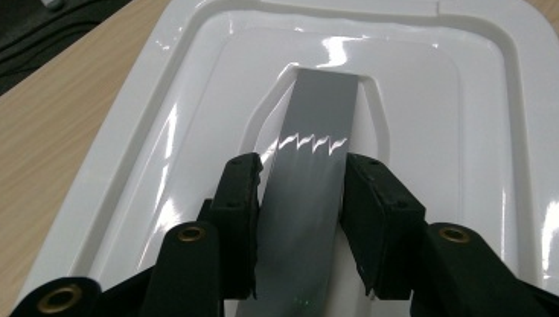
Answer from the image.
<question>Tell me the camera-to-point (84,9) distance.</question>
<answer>Roughly 1380 mm.</answer>
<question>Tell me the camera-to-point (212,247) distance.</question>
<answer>Roughly 66 mm.</answer>
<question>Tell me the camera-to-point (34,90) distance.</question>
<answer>Roughly 327 mm.</answer>
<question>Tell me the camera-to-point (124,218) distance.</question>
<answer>Roughly 161 mm.</answer>
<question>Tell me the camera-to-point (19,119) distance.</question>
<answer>Roughly 313 mm.</answer>
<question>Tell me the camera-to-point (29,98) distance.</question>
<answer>Roughly 324 mm.</answer>
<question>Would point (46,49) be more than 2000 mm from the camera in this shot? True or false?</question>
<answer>False</answer>
